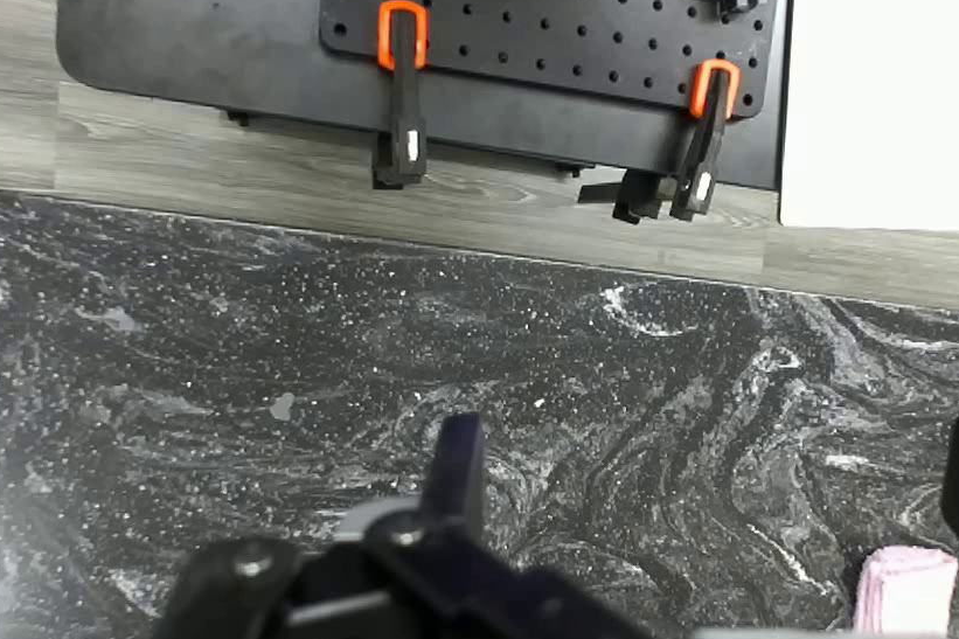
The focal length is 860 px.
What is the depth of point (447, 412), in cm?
52.0
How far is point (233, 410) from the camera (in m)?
0.484
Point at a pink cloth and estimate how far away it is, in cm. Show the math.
Location: (905, 583)
Endpoints: (858, 585), (951, 597)
Size in pixels = √((951 − 858)² + (597 − 585)²) = 94 px
Actual size ≈ 7.1 cm
Distance = focal length × actual size ÷ size in pixels = 860 × 7.1 ÷ 94 = 65.0 cm
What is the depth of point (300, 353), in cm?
49.0
